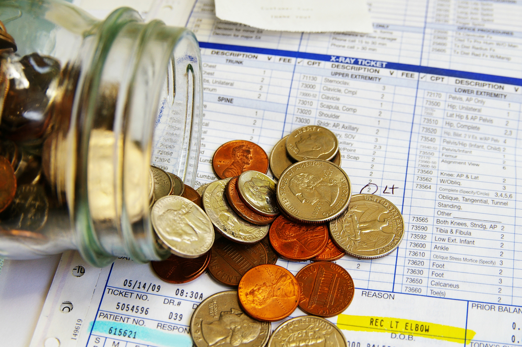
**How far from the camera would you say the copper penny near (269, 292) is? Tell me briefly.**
Estimated at 181 mm.

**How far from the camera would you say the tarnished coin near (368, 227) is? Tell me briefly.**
Estimated at 194 mm.

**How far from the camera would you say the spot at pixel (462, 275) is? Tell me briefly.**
Estimated at 190 mm.

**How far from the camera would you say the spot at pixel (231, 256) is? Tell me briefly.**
Estimated at 189 mm.

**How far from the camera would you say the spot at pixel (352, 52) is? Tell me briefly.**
Estimated at 239 mm.

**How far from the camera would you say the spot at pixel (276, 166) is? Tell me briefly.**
Estimated at 210 mm.

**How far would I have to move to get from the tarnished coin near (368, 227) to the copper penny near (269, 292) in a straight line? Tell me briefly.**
It's about 40 mm.

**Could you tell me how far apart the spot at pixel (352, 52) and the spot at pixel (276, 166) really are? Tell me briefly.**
Straight line: 63 mm.

